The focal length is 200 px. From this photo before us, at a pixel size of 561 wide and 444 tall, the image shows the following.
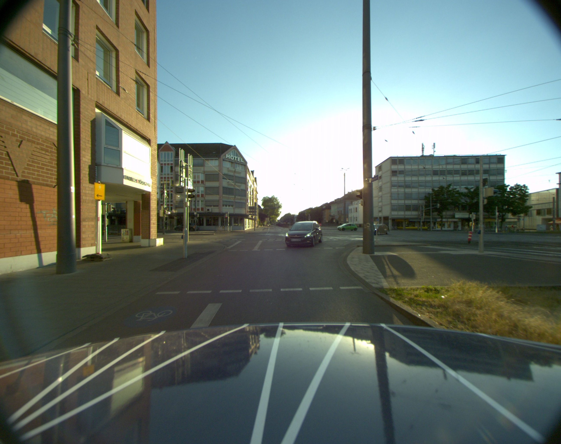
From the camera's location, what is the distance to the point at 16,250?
571 cm

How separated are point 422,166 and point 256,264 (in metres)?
61.3

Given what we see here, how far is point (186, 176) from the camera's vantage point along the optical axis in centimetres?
1596

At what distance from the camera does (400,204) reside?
5260 cm

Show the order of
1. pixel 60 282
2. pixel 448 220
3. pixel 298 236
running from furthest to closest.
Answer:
pixel 448 220, pixel 298 236, pixel 60 282

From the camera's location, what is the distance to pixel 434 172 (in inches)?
2060

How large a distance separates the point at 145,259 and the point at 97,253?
1.94m

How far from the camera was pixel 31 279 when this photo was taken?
18.2 feet

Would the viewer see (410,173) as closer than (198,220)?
No

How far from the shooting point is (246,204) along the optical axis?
157 feet

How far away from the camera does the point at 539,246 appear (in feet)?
42.4

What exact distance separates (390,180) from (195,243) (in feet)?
176

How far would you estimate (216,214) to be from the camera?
42.7 metres

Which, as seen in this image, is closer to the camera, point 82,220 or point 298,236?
point 82,220

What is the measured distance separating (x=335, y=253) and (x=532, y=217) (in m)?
92.7

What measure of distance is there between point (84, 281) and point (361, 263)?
29.3ft

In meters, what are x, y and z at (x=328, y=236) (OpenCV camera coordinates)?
(5.27, 1.41, 22.07)

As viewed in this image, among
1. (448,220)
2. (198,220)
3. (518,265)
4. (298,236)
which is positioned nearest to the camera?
(518,265)

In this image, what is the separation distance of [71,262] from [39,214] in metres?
2.14

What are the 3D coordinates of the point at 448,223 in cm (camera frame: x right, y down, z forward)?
(4476, -20, 5276)

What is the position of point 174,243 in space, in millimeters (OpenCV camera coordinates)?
(-8207, 1508, 15157)

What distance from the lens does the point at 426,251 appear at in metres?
10.4

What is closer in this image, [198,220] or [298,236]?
[298,236]
